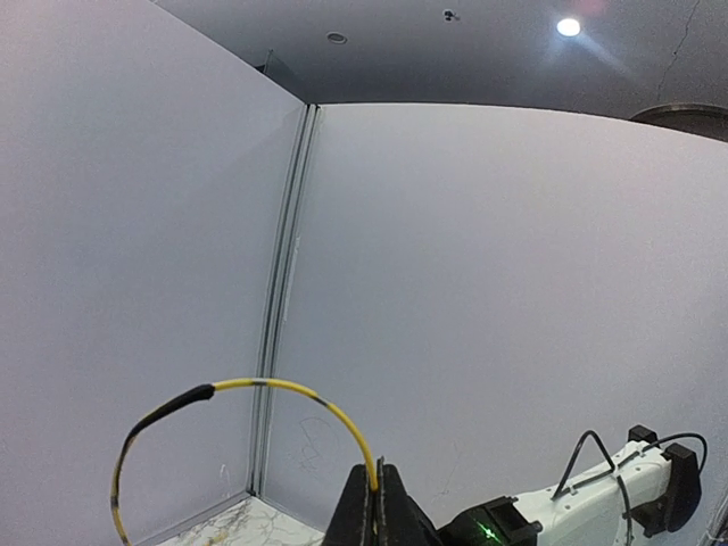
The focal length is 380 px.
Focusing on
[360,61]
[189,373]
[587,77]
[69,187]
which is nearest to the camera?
[69,187]

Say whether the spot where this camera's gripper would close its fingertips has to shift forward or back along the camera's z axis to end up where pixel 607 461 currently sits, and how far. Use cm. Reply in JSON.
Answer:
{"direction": "forward", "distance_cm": 22.9}

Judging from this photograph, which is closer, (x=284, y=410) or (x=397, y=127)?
(x=397, y=127)

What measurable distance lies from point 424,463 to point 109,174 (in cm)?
74.2

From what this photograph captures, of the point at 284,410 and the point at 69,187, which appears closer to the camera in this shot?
the point at 69,187

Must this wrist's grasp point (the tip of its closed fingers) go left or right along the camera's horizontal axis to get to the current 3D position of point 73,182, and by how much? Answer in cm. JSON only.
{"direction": "left", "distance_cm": 40.7}

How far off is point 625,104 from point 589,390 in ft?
8.488

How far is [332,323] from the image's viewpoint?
31.16 inches

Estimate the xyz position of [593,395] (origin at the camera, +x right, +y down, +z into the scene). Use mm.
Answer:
(384, 198, 569)

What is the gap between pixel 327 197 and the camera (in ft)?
2.673

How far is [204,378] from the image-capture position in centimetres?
68.5

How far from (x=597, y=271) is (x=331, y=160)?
58.6 cm

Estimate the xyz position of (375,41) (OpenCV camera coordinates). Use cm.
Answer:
(3.1, -154.5, 215.7)

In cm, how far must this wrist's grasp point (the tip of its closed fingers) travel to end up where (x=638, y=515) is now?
43.1

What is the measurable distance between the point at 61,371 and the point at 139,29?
0.520 m

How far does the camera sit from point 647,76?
69.52 inches

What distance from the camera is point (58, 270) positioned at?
405 millimetres

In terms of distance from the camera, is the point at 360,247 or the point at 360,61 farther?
the point at 360,61

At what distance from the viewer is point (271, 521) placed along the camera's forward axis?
716mm

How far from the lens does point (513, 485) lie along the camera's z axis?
612 mm

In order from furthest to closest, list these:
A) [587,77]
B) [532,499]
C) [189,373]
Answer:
1. [587,77]
2. [189,373]
3. [532,499]

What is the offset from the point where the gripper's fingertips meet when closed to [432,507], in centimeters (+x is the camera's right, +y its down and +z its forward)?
(12.3, 40.3, 58.0)

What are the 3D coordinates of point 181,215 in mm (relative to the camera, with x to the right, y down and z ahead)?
(-321, -110, 590)

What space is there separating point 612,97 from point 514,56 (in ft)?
2.654

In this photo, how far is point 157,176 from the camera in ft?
1.739

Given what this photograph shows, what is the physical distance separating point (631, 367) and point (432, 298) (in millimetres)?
388

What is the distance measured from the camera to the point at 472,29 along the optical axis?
1.862 m
